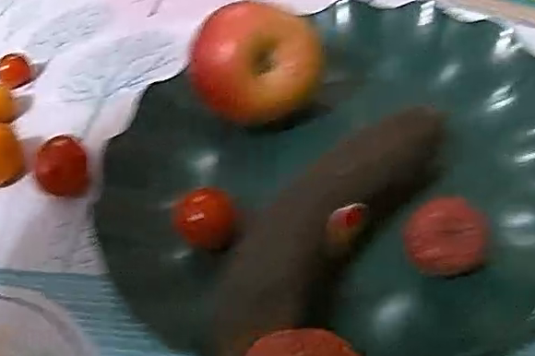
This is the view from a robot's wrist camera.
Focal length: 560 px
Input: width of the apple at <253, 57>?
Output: 6.8 cm
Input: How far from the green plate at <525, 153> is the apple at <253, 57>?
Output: 13.8 cm
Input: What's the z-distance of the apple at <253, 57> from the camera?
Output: 26.4 cm
